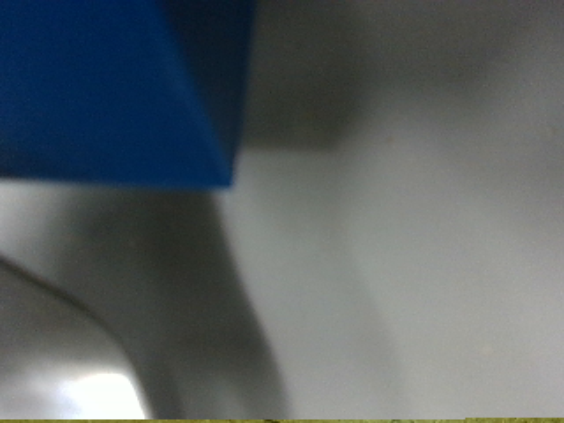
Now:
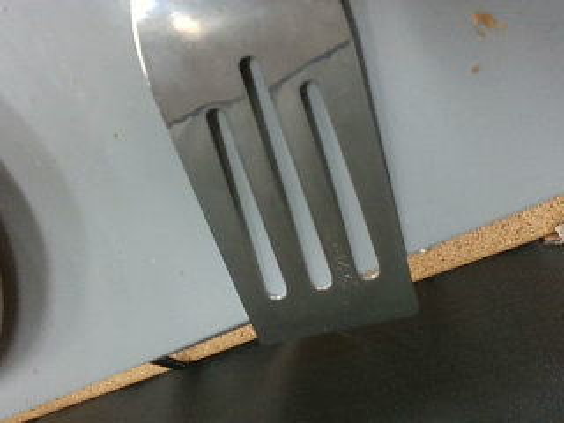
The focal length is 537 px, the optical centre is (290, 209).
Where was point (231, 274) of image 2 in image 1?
out of view
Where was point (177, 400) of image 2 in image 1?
out of view
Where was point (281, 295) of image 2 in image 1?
out of view
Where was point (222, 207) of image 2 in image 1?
out of view
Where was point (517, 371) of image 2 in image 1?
out of view
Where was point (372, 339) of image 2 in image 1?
out of view
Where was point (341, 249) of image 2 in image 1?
out of view
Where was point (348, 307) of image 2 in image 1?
out of view
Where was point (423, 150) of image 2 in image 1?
out of view
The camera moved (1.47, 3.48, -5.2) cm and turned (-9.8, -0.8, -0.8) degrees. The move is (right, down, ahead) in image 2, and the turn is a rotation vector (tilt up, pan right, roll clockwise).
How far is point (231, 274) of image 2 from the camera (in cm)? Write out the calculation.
Same point in image 1: out of view, so can't triangulate
Depth by eye ≈ 13.0 cm
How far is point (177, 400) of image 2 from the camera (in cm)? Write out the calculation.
Same point in image 1: out of view, so can't triangulate
Depth by eye ≈ 40.5 cm
